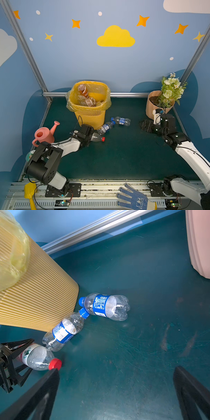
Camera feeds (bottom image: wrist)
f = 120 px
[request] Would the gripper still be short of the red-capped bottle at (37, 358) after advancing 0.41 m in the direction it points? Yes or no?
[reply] No.
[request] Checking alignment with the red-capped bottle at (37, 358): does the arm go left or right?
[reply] Left.
